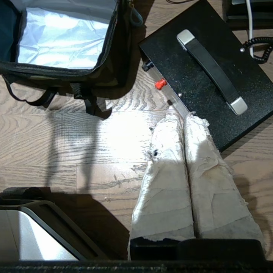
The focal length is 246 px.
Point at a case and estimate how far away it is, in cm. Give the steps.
Location: (213, 75)
Opposite edges: (167, 23), (251, 129)
Span in the image = sqrt((251 - 167)^2 + (129 - 23)^2) = 135 px
Actual span ≈ 26.5 cm
Distance from the camera = focal length * actual span / span in the image = 246 * 26.5 / 135 = 48.3 cm
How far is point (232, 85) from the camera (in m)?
0.455
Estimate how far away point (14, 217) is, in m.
0.364
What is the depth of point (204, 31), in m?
0.477
